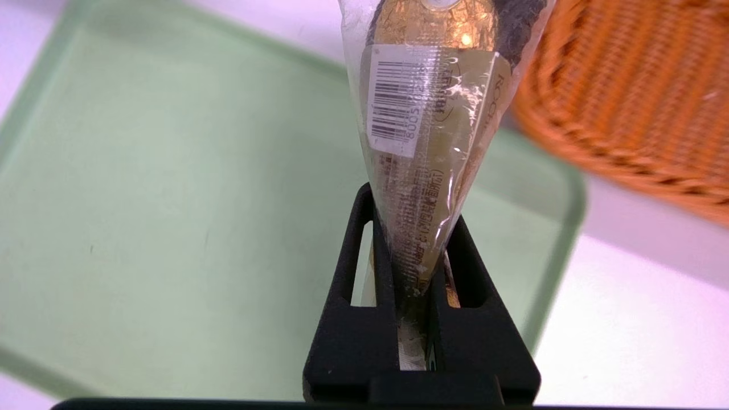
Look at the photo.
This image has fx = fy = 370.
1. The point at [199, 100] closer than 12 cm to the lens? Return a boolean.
false
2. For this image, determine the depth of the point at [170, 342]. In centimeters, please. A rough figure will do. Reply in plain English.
Close to 24 cm.
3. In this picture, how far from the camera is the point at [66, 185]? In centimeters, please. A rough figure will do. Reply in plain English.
Approximately 26 cm.
